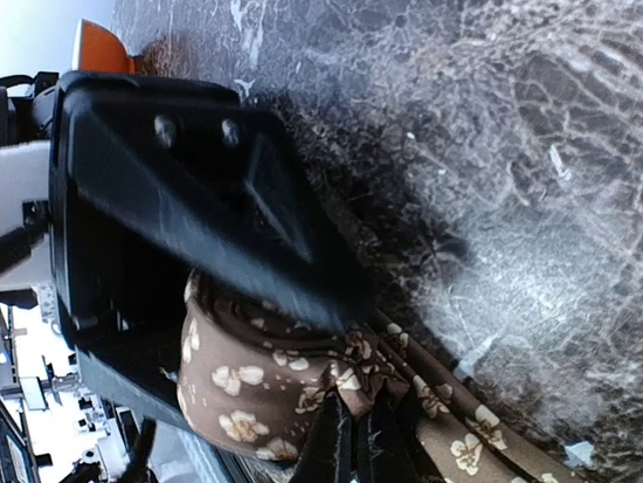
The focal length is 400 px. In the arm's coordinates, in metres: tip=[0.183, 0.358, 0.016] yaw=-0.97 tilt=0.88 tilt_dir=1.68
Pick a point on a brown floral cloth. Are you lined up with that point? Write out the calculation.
Brown floral cloth: pixel (258, 372)
Going straight down, the gripper lands at: (380, 392)
Offset right in the image ≈ -0.006 m
Offset up in the image ≈ 0.016 m
Image right, in the arm's axes = (cos(yaw), sin(yaw)) = (cos(-0.97), sin(-0.97)) = (0.565, -0.825)
Image up, in the arm's axes = (-sin(yaw), cos(yaw)) = (0.825, 0.565)
Move = offset right × image right + offset up × image up = -0.006 × (0.565, -0.825) + 0.016 × (0.825, 0.565) = (0.010, 0.014) m
Target = tip + move = (0.183, 0.358) + (0.010, 0.014) = (0.193, 0.372) m
Distance to move = √(0.010² + 0.014²) = 0.017 m
Lined up (within 0.02 m)? 0.017 < 0.02, so yes
